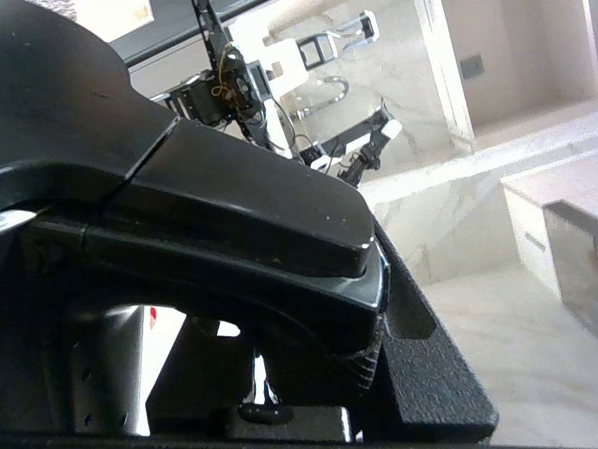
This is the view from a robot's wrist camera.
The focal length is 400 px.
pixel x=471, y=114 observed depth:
1.90 m
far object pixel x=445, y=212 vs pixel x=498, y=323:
pixel x=445, y=212
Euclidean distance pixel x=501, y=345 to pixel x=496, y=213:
0.53 m
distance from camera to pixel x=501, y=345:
1.19 m
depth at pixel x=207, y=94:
1.13 m
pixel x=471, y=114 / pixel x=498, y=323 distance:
1.04 m
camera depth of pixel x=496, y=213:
1.53 m
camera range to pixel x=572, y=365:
1.04 m
